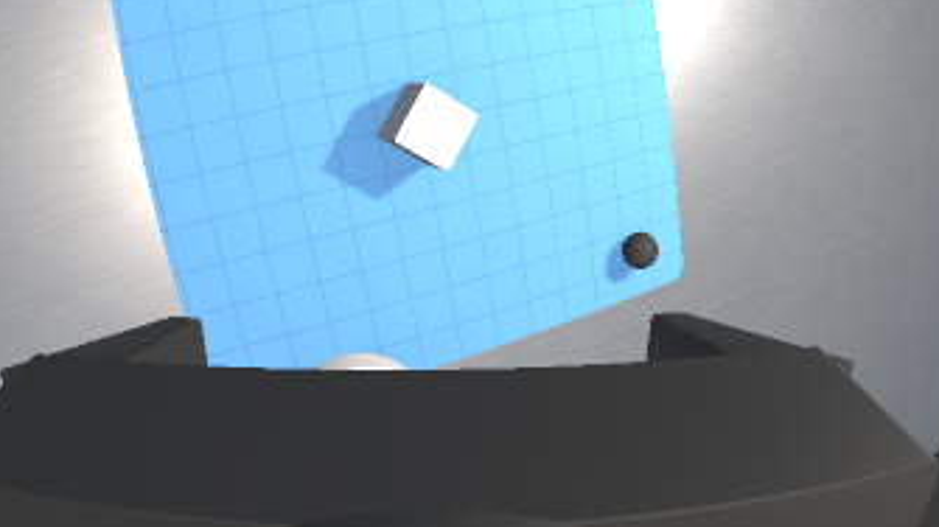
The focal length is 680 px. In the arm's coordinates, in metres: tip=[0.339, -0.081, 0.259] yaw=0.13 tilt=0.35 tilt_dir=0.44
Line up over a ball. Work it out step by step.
Ball: at (640, 250)
Spot straight below the gripper: (272, 180)
Error right in the image: about 0.255 m
Error up in the image: about -0.062 m
Image right, in the arm's axes = (cos(yaw), sin(yaw)) = (cos(0.13), sin(0.13)) = (0.992, 0.130)
Image up, in the arm's axes = (-sin(yaw), cos(yaw)) = (-0.130, 0.992)
Move = error right * image right + error up * image up = 0.255 * (0.992, 0.130) + (-0.062) * (-0.130, 0.992) = (0.261, -0.028) m
Target = tip + move = (0.339, -0.081) + (0.261, -0.028) = (0.600, -0.109) m
Distance to move = sqrt(0.261^2 + (-0.028)^2) = 0.262 m
Lined up before the move (within 0.02 m)? 0.262 >= 0.02, so no
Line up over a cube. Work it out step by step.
Cube: at (427, 124)
Spot straight below the gripper: (272, 180)
Error right in the image: about 0.086 m
Error up in the image: about 0.033 m
Image right, in the arm's axes = (cos(yaw), sin(yaw)) = (cos(0.13), sin(0.13)) = (0.992, 0.130)
Image up, in the arm's axes = (-sin(yaw), cos(yaw)) = (-0.130, 0.992)
Move = error right * image right + error up * image up = 0.086 * (0.992, 0.130) + 0.033 * (-0.130, 0.992) = (0.081, 0.044) m
Target = tip + move = (0.339, -0.081) + (0.081, 0.044) = (0.420, -0.037) m
Distance to move = sqrt(0.081^2 + 0.044^2) = 0.092 m
Lined up before the move (within 0.02 m)? 0.092 >= 0.02, so no
